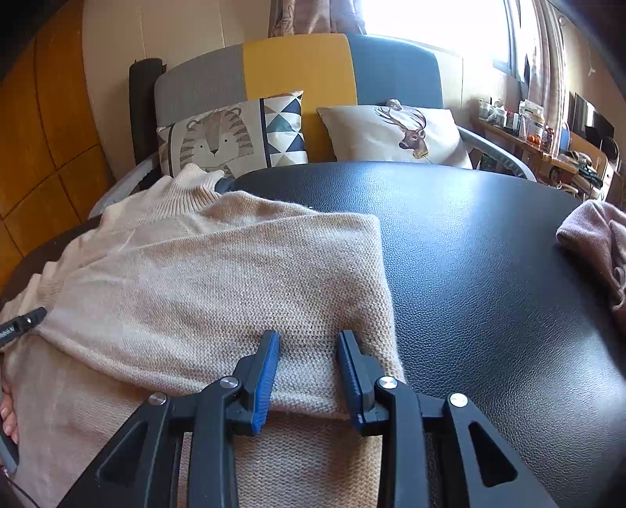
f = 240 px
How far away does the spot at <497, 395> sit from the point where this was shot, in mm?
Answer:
Close to 100 mm.
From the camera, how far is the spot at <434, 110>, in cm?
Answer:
It's roughly 64.0 cm from the lens.
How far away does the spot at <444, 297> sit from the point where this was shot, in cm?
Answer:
Depth: 15.8 cm.
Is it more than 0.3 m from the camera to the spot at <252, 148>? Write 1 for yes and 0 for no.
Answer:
1
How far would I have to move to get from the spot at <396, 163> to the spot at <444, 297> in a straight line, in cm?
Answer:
That's roughly 26.1 cm.
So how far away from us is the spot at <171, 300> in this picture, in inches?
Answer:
Somewhere near 5.6 in.
